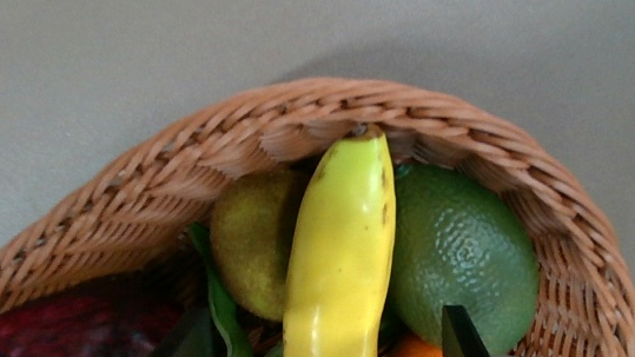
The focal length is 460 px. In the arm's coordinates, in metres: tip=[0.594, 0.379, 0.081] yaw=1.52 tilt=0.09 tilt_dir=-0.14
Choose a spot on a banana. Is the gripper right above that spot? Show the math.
Banana: pixel (342, 252)
Where the gripper would land: (326, 319)
Gap right in the image ≈ 0.007 m
Gap up in the image ≈ 0.029 m
Image right, in the arm's axes = (cos(yaw), sin(yaw)) = (cos(1.52), sin(1.52)) = (0.051, 0.999)
Image up, in the arm's axes = (-sin(yaw), cos(yaw)) = (-0.999, 0.051)
Move = gap right * image right + gap up * image up = 0.007 * (0.051, 0.999) + 0.029 * (-0.999, 0.051) = (-0.029, 0.008) m
Goal = tip + move = (0.594, 0.379) + (-0.029, 0.008) = (0.565, 0.387) m
Distance to move = sqrt((-0.029)^2 + 0.008^2) = 0.030 m
Lined up (within 0.02 m)? 0.030 >= 0.02, so no
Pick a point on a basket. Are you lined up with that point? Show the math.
Basket: pixel (121, 223)
Where the gripper would land: (326, 319)
Gap right in the image ≈ -0.086 m
Gap up in the image ≈ 0.026 m
Image right, in the arm's axes = (cos(yaw), sin(yaw)) = (cos(1.52), sin(1.52)) = (0.051, 0.999)
Image up, in the arm's axes = (-sin(yaw), cos(yaw)) = (-0.999, 0.051)
Move = gap right * image right + gap up * image up = -0.086 * (0.051, 0.999) + 0.026 * (-0.999, 0.051) = (-0.030, -0.085) m
Goal = tip + move = (0.594, 0.379) + (-0.030, -0.085) = (0.564, 0.294) m
Distance to move = sqrt((-0.030)^2 + (-0.085)^2) = 0.090 m
Lined up (within 0.02 m)? 0.090 >= 0.02, so no
